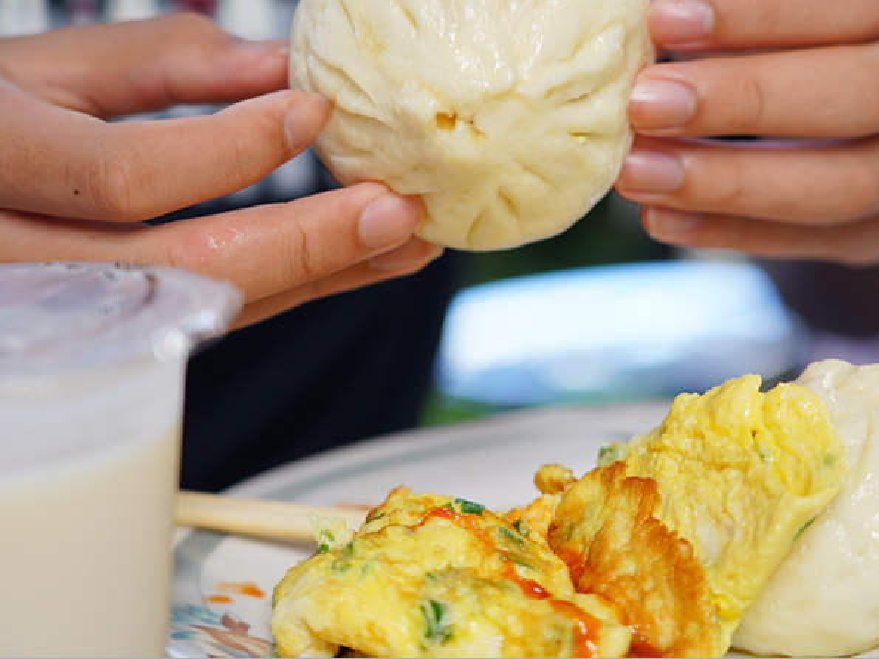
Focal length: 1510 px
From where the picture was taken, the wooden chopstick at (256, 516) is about 33.9 cm away.
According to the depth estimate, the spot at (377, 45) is 34.1 cm from the camera.
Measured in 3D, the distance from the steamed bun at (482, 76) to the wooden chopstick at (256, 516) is 11.1 cm.
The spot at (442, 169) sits 33.8 cm from the camera.
